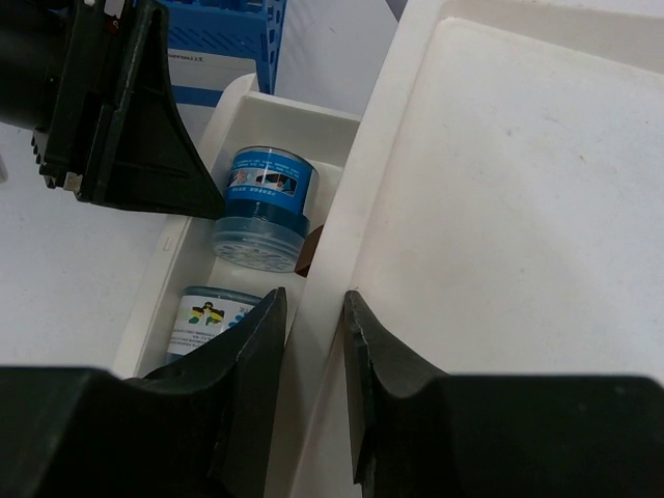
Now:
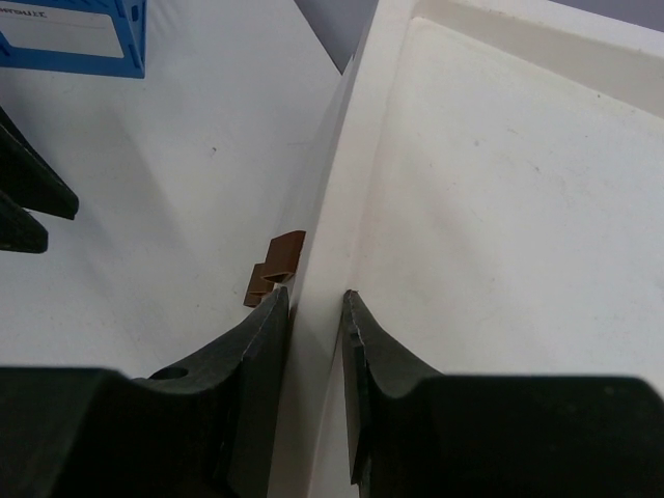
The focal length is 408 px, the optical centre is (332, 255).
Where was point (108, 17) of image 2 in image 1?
[253, 61]
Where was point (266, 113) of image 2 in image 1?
hidden
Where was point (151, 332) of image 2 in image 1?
hidden
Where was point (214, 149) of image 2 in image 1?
hidden
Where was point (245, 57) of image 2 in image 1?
[363, 97]
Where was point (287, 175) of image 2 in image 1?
hidden
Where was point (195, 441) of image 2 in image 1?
on the gripper
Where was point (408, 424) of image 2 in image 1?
on the gripper
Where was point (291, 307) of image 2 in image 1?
moved
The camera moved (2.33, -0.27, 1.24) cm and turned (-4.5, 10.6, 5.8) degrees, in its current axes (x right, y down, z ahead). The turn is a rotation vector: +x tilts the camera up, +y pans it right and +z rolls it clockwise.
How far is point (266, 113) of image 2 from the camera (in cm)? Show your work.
In image 1: hidden, so can't triangulate
Depth by eye ≈ 41.1 cm
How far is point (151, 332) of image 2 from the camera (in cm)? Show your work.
In image 1: hidden, so can't triangulate
Depth by eye ≈ 34.6 cm
